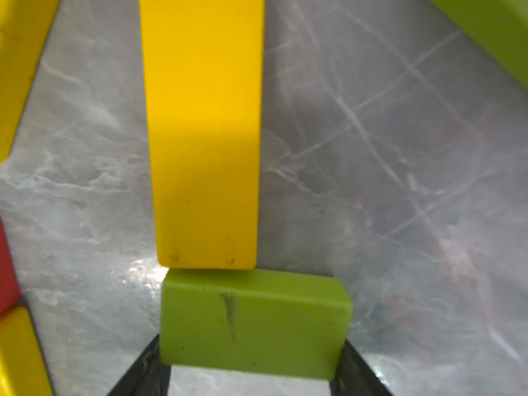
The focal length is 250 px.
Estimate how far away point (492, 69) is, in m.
0.075
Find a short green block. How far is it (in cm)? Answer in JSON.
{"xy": [256, 321], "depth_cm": 7.5}
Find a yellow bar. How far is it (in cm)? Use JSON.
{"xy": [202, 28], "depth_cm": 5.9}
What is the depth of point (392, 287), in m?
0.093
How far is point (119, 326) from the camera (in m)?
0.096
